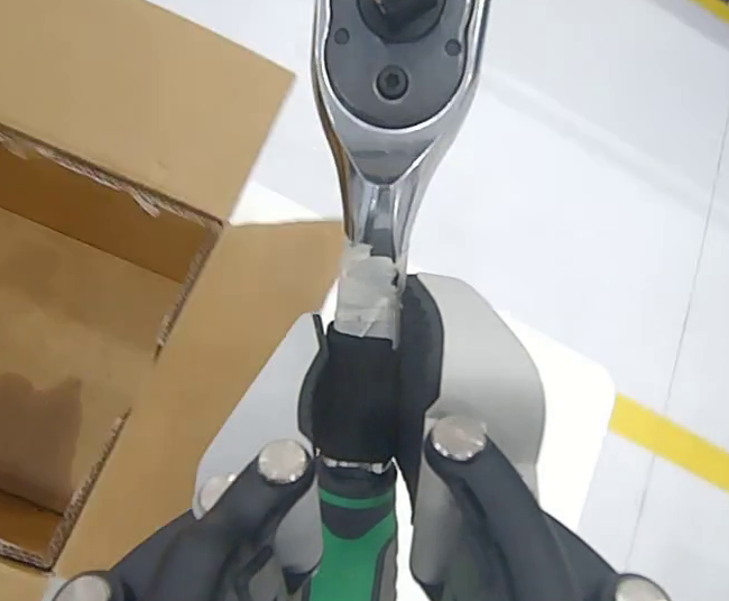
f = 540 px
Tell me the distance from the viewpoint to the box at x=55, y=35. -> 36.4 centimetres
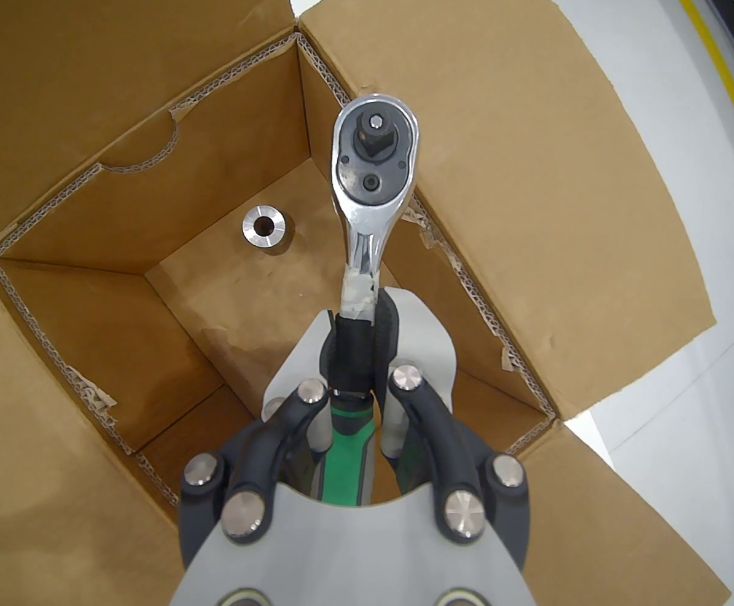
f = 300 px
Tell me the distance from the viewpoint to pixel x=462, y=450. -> 6.8 centimetres
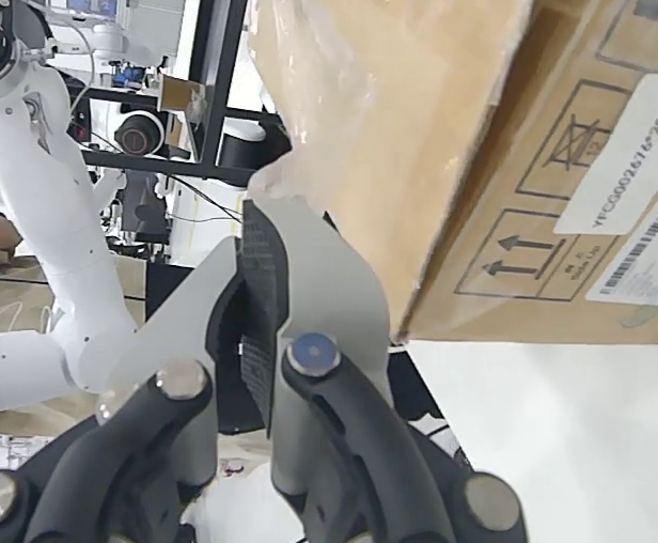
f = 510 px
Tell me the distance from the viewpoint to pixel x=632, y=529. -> 28.3 centimetres
